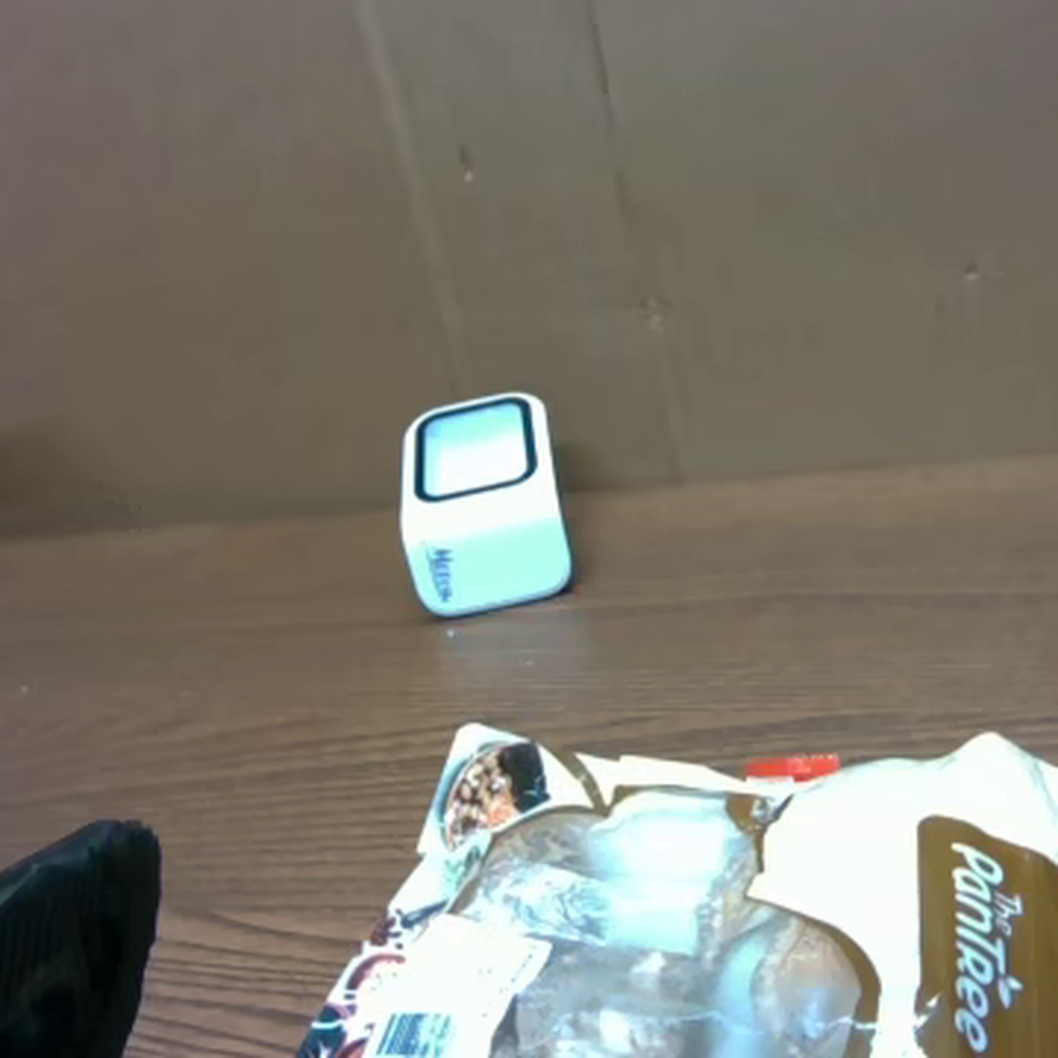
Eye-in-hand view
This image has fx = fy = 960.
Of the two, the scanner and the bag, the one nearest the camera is the bag.
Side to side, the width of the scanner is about nine centimetres.
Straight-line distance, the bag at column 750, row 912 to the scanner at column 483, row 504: thirty-one centimetres.
